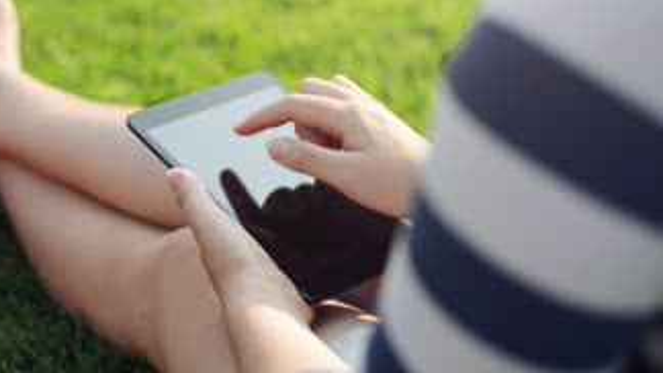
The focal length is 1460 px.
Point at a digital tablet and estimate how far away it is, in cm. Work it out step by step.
Location: (269, 187)
Edge pixels: (168, 101), (371, 277)
Apparent size = √((371 - 168)² + (277 - 101)²) = 269 px
Physical size ≈ 17.0 cm
Distance = focal length · physical size / apparent size = 1460 · 17.0 / 269 = 92.3 cm
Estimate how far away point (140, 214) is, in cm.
98.2
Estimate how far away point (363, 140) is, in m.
0.84
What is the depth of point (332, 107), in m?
0.85
